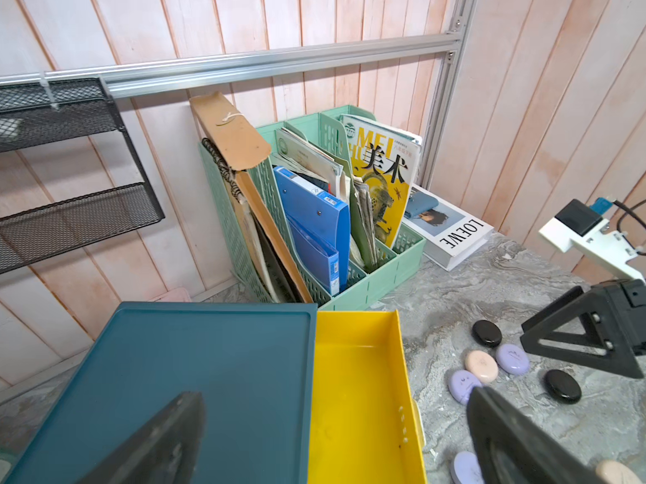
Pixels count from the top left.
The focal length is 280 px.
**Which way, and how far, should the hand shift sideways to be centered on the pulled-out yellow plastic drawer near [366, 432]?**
Right: 2.9 centimetres

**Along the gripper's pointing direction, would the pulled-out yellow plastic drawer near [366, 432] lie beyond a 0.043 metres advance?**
Yep

